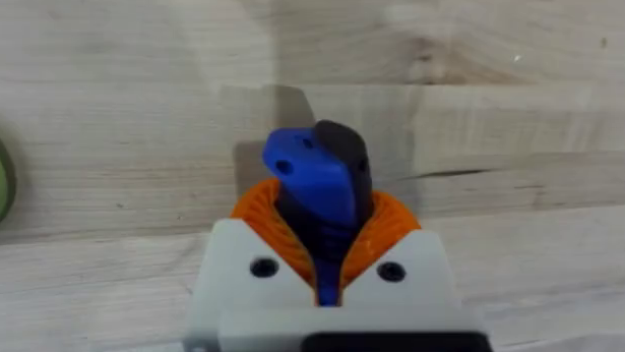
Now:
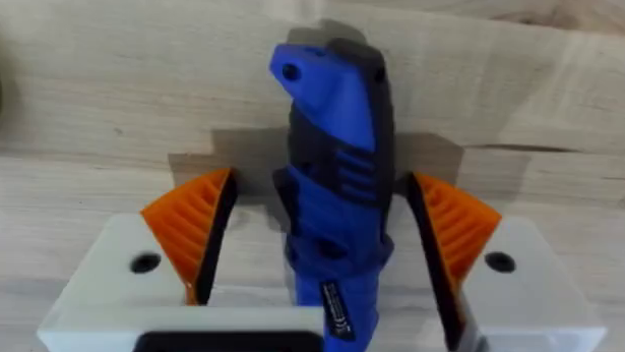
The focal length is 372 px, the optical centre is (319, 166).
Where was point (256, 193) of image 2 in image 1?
hidden
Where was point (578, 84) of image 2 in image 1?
[476, 122]
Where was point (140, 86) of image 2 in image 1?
[139, 166]
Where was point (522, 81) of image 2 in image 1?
[436, 124]
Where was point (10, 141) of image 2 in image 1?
[19, 229]
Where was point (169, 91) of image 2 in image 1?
[164, 166]
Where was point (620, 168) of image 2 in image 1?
[522, 179]
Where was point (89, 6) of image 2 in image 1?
[97, 108]
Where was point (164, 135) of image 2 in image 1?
[160, 204]
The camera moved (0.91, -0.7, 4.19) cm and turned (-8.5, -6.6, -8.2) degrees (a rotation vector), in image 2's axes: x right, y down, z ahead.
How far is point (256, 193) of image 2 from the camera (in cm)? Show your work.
Same point in image 1: hidden, so can't triangulate
Depth ≈ 20.1 cm
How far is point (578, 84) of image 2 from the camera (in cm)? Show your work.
Same point in image 1: (476, 122)
Lens distortion: small
With the camera's turn undone = (476, 122) rotated by (8.5, 6.6, 8.2) degrees = (543, 89)
Shift in x = 543 - 578 = -35 px
Pixels from centre = 543 - 319 = 224 px
Depth = (focal length * move right - pixels from centre * move ahead) / shift = (372 * 0.91 - 224 * 4.19) / (-35) = (338.52 - 938.56) / (-35) = -600.04 / (-35) = 17.1 cm
